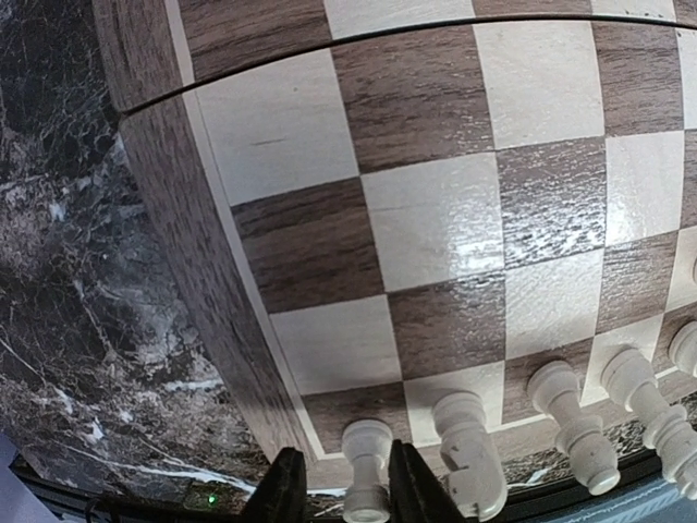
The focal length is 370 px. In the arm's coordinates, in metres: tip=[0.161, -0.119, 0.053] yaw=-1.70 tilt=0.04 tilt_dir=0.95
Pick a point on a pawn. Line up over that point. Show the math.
Pawn: pixel (367, 459)
Where the gripper would land: (348, 460)
Error right in the picture ≈ 0.006 m
Error up in the picture ≈ -0.004 m
Picture right, in the arm's axes = (cos(yaw), sin(yaw)) = (cos(-1.70), sin(-1.70)) = (-0.129, -0.992)
Picture up, in the arm's axes = (-sin(yaw), cos(yaw)) = (0.992, -0.129)
Move = error right · picture right + error up · picture up = 0.006 · (-0.129, -0.992) + (-0.004) · (0.992, -0.129) = (-0.005, -0.005) m
Target = tip + move = (0.161, -0.119) + (-0.005, -0.005) = (0.156, -0.124) m
Length of the move = √((-0.005)² + (-0.005)²) = 0.007 m
Lined up already (within 0.02 m)? 0.007 < 0.02, so yes
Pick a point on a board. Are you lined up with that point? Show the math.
Board: pixel (425, 223)
Where the gripper would land: (348, 460)
Error right in the picture ≈ 0.018 m
Error up in the picture ≈ 0.061 m
Picture right, in the arm's axes = (cos(yaw), sin(yaw)) = (cos(-1.70), sin(-1.70)) = (-0.129, -0.992)
Picture up, in the arm's axes = (-sin(yaw), cos(yaw)) = (0.992, -0.129)
Move = error right · picture right + error up · picture up = 0.018 · (-0.129, -0.992) + 0.061 · (0.992, -0.129) = (0.058, -0.026) m
Target = tip + move = (0.161, -0.119) + (0.058, -0.026) = (0.219, -0.145) m
Length of the move = √(0.058² + (-0.026)²) = 0.064 m
Lined up (within 0.02 m)? 0.064 ≥ 0.02, so no
